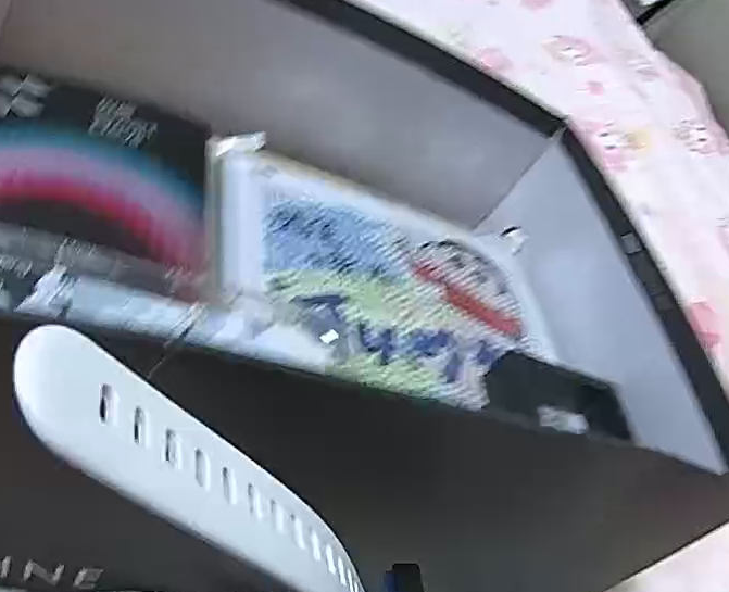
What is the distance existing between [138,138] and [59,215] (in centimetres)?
6.0

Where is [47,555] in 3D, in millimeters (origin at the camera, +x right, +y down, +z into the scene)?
(-78, 61, 142)

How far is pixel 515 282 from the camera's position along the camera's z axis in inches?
13.37

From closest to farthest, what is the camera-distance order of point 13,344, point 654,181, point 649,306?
point 13,344, point 649,306, point 654,181

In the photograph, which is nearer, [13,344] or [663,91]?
[13,344]

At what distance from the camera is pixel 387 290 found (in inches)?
10.95

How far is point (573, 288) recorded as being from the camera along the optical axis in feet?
1.100

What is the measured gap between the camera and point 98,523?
0.135 metres

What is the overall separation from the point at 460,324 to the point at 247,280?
99 mm

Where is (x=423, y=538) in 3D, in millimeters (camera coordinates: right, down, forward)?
(16, 66, 173)

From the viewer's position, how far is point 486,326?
0.299m

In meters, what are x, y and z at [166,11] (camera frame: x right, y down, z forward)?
(-0.089, -0.135, 0.283)

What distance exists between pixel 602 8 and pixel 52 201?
3.196 ft

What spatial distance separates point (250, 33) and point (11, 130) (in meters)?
0.128

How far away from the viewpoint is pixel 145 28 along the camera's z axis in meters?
0.285

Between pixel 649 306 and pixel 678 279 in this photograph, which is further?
pixel 678 279

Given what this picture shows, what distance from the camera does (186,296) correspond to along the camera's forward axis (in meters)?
0.201

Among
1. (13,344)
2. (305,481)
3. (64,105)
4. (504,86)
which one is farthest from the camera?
(504,86)

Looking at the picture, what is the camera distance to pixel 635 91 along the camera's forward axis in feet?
2.534

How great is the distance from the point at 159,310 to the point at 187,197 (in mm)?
70

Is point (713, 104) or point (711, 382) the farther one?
point (713, 104)

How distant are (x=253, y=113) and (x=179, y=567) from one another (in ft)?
0.781

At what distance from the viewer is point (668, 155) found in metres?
0.680
